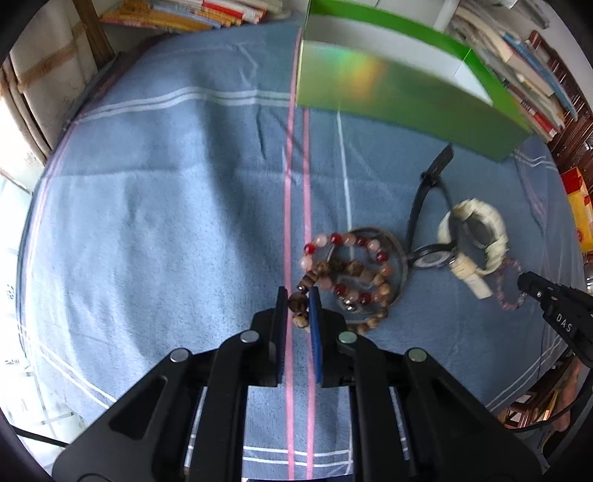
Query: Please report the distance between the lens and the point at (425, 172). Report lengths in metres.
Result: 0.163 m.
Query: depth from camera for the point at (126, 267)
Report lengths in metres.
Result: 0.142 m.
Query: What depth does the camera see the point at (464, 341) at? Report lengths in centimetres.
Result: 14.0 cm.
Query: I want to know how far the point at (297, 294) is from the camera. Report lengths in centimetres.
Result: 12.9 cm.
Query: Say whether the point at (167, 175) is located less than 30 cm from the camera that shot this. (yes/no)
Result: Yes.
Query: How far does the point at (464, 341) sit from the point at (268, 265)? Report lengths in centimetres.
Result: 17.8 cm.
